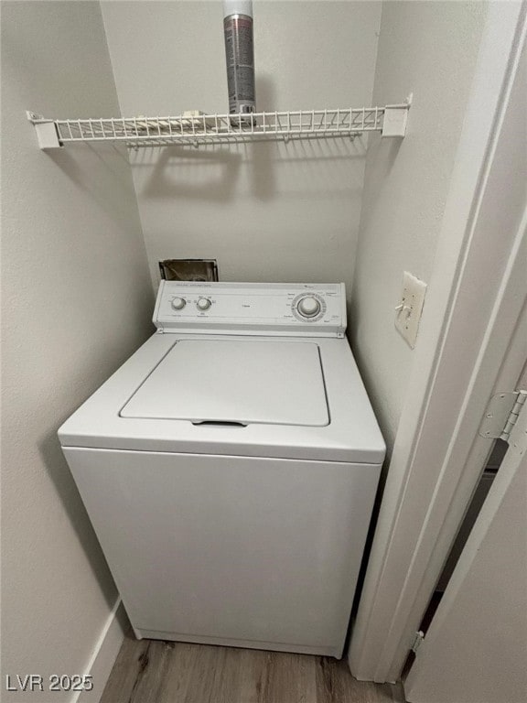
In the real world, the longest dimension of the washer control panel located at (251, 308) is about 58.3 centimeters.
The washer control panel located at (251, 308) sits 124.3 centimeters from the camera.
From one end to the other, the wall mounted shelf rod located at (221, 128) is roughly 91.4 centimeters.
